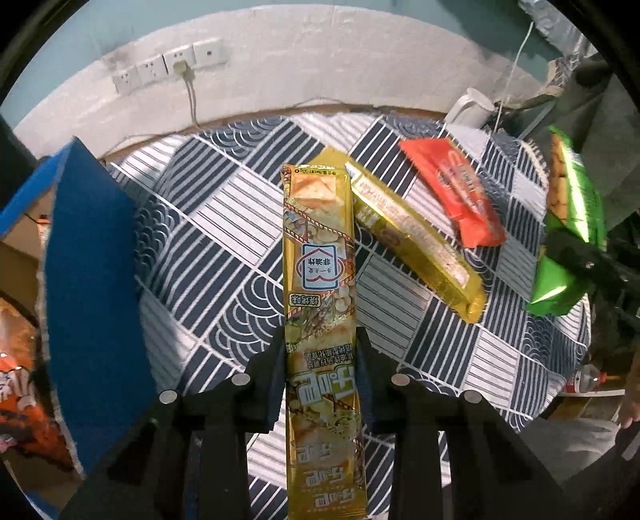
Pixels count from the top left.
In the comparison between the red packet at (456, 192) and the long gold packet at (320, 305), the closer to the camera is the long gold packet.
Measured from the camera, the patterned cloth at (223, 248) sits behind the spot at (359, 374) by ninety-six millimetres.
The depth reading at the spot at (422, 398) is sixty-eight millimetres.
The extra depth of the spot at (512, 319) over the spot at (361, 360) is one hundred twenty-eight millimetres.
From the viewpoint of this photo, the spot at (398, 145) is two hundred forty-seven millimetres away.
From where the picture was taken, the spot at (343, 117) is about two hundred thirty-seven millimetres away.
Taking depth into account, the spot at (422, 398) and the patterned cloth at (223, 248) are one hundred seventy-seven millimetres apart.
